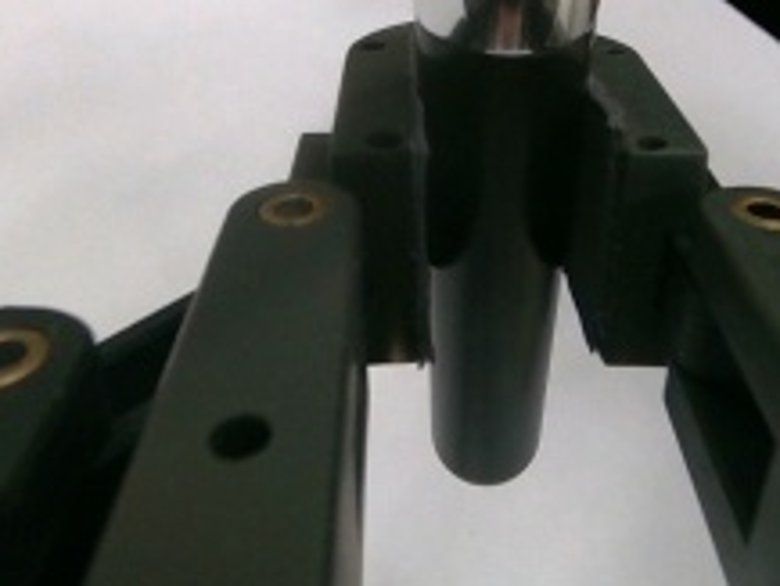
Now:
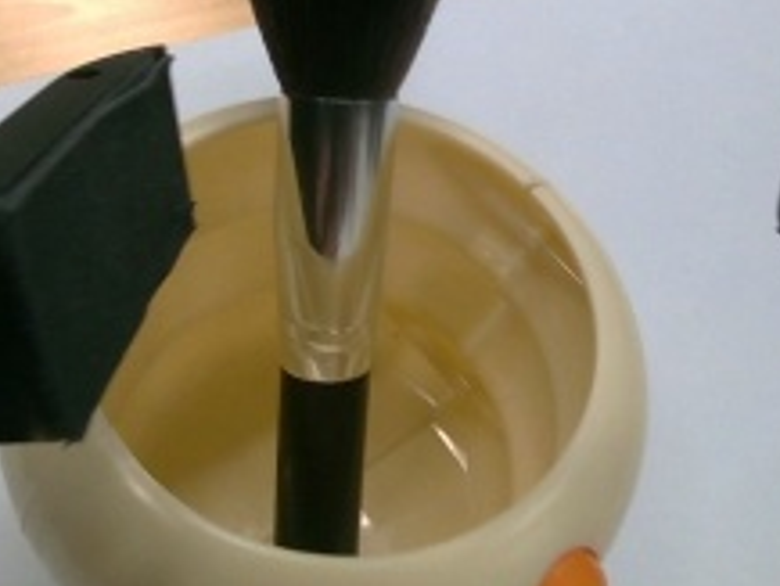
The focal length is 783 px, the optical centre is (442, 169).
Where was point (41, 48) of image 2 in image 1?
out of view
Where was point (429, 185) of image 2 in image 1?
out of view
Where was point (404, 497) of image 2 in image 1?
out of view
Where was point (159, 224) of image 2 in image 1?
on the gripper
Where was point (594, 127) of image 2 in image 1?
out of view
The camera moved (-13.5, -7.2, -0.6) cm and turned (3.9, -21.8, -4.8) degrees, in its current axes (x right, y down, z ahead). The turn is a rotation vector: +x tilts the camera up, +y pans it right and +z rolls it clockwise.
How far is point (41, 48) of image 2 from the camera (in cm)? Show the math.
Match in image 1: out of view, so can't triangulate
Depth by eye ≈ 30.5 cm
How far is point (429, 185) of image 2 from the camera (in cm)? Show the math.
Match in image 1: out of view, so can't triangulate
Depth by eye ≈ 16.1 cm
